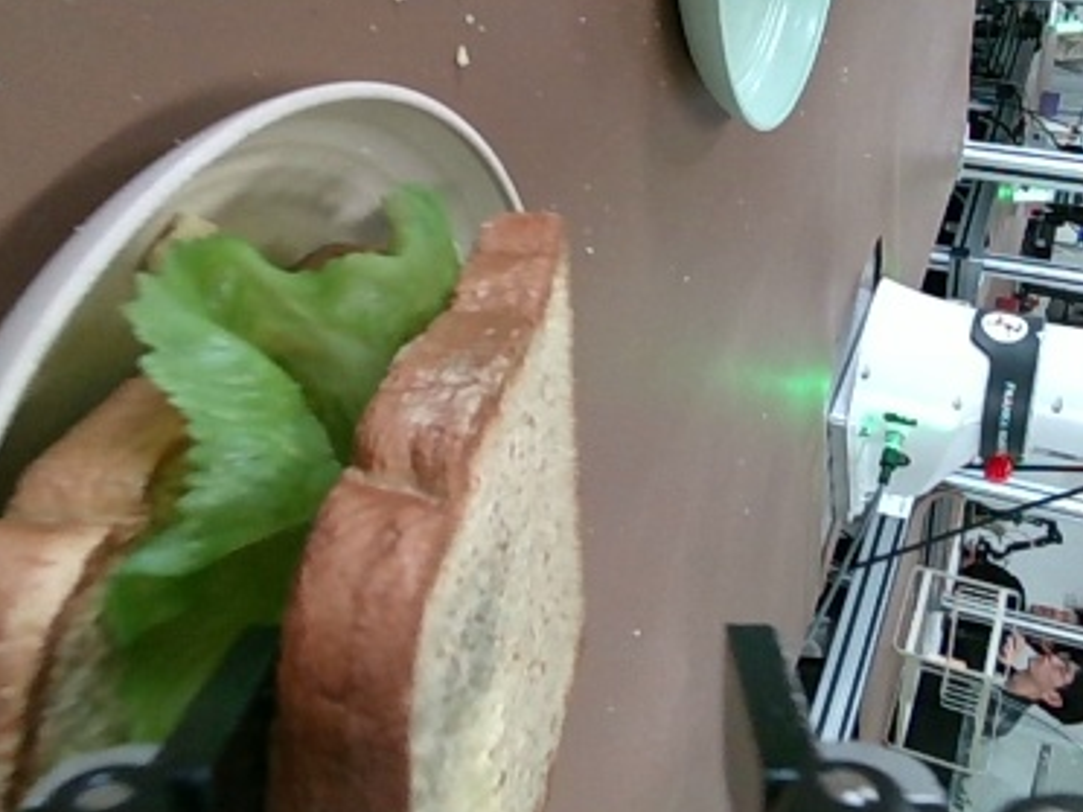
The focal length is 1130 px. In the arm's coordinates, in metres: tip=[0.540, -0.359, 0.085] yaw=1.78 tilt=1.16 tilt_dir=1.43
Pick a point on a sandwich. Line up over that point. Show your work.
Sandwich: at (414, 391)
Going straight down, the gripper lands at: (488, 669)
Error right in the picture ≈ 0.008 m (as if seen from straight overhead; perspective puts the point's pixel left of the landing spot)
Error up in the picture ≈ 0.040 m
Picture right, in the arm's axes = (cos(yaw), sin(yaw)) = (cos(1.78), sin(1.78)) = (-0.208, 0.978)
Picture up, in the arm's axes = (-sin(yaw), cos(yaw)) = (-0.978, -0.208)
Move = error right × picture right + error up × picture up = 0.008 × (-0.208, 0.978) + 0.040 × (-0.978, -0.208) = (-0.041, 0.000) m
New position = tip + move = (0.540, -0.359) + (-0.041, 0.000) = (0.499, -0.359) m
Length of the move = √((-0.041)² + 0.000²) = 0.041 m
Lined up before moving (within 0.02 m)? 0.041 ≥ 0.02, so no
